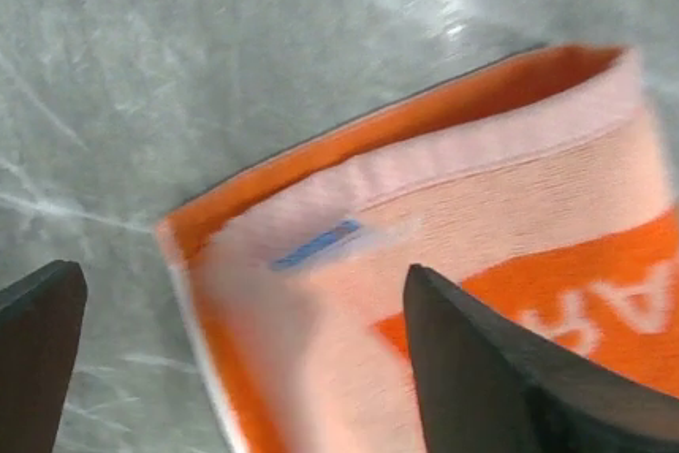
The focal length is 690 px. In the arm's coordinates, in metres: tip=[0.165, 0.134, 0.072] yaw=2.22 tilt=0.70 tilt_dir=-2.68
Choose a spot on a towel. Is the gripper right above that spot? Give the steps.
Towel: pixel (493, 184)
Going straight down, the gripper lands at: (219, 210)
Offset right in the image: about 0.084 m
Offset up in the image: about 0.009 m
Image right, in the arm's axes = (cos(yaw), sin(yaw)) = (cos(2.22), sin(2.22)) = (-0.605, 0.797)
Image up, in the arm's axes = (-sin(yaw), cos(yaw)) = (-0.797, -0.605)
Move = offset right * image right + offset up * image up = 0.084 * (-0.605, 0.797) + 0.009 * (-0.797, -0.605) = (-0.058, 0.062) m
New position = tip + move = (0.165, 0.134) + (-0.058, 0.062) = (0.107, 0.196) m
Length of the move = sqrt((-0.058)^2 + 0.062^2) = 0.085 m
Lined up (within 0.02 m)? 0.085 >= 0.02, so no
